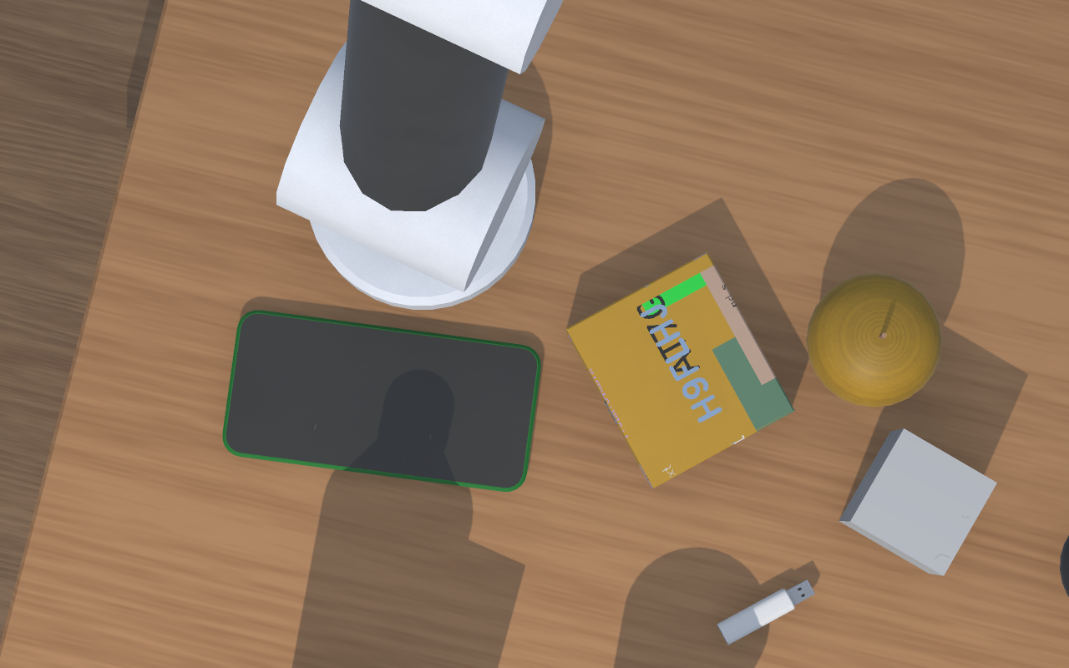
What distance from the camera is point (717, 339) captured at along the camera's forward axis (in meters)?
1.41

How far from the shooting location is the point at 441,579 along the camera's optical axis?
1.43 metres

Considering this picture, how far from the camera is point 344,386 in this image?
56.07 inches

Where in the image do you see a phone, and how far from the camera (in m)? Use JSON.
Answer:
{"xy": [382, 401], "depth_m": 1.424}

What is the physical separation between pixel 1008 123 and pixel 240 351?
15.71 inches

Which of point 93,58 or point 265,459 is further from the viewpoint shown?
point 93,58

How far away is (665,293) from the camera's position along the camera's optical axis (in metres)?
1.41

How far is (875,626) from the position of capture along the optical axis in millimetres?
1426

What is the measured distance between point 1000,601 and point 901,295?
6.54 inches

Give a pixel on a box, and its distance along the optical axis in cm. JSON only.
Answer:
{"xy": [679, 370], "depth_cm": 140.6}

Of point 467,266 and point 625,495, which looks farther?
point 625,495

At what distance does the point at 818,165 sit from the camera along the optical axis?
1.44 metres

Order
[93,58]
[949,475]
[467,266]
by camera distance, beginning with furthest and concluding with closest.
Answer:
[93,58]
[949,475]
[467,266]

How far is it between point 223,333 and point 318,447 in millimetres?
75

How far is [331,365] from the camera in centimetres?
142.5

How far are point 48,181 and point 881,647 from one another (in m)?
0.97

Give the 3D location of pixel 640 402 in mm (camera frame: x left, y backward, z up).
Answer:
(-52, -1405, -34)

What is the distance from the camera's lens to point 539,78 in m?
1.44

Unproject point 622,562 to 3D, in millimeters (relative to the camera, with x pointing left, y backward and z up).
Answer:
(-44, -1427, -113)
